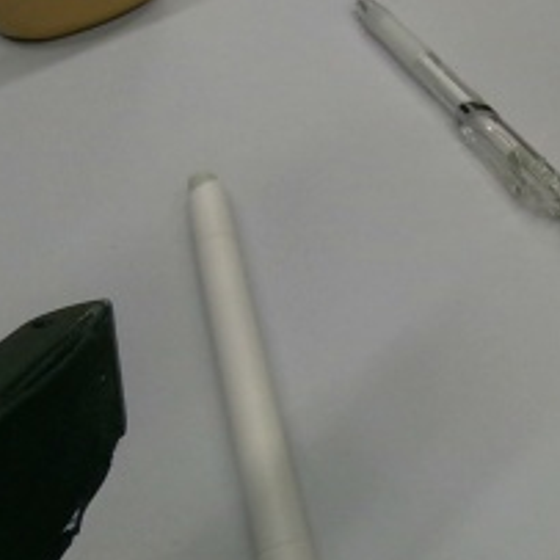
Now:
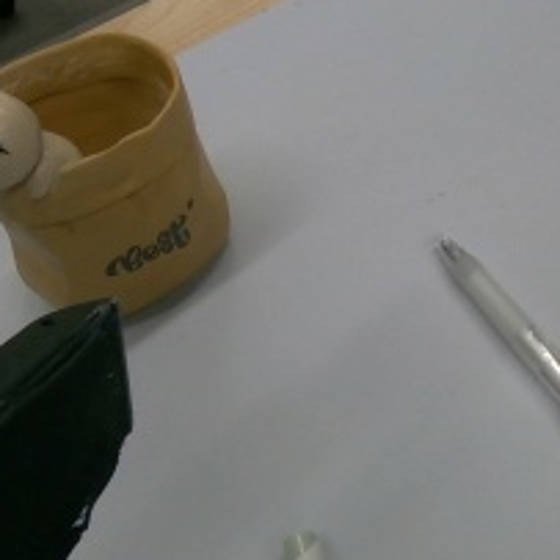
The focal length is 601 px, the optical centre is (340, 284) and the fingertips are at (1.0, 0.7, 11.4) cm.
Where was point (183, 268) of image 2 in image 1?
out of view
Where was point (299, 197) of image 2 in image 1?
out of view
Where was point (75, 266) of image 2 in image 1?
out of view
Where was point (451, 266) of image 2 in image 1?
[364, 17]
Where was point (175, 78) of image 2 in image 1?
out of view
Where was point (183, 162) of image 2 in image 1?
out of view
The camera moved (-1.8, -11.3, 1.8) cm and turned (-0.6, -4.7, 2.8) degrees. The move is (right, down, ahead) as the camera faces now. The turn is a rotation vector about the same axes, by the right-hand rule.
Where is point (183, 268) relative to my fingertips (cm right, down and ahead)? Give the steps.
Same point in image 1: out of view, so can't triangulate
Depth ≈ 23.4 cm
Right of the camera = (x - centre x) · depth / focal length = (183 - 340) · 23.4 / 601 = -6.1 cm
Down from the camera = (y - centre y) · depth / focal length = (268 - 284) · 23.4 / 601 = -0.6 cm
From the fingertips = (right, down, depth) - fingertips = (-6.1, -0.6, 23.4) - (1.0, 0.7, 11.4) = (-7.1, -1.3, 12.0) cm
Would the fingertips close on that exact spot? no
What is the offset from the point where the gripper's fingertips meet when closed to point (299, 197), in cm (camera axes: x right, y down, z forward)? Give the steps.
Same point in image 1: out of view, so can't triangulate
Depth ≈ 27.1 cm
Right of the camera = (x - centre x) · depth / focal length = (299 - 340) · 27.1 / 601 = -1.8 cm
Down from the camera = (y - centre y) · depth / focal length = (197 - 284) · 27.1 / 601 = -3.9 cm
From the fingertips = (right, down, depth) - fingertips = (-1.8, -3.9, 27.1) - (1.0, 0.7, 11.4) = (-2.8, -4.6, 15.7) cm
Would the fingertips close on that exact spot? no
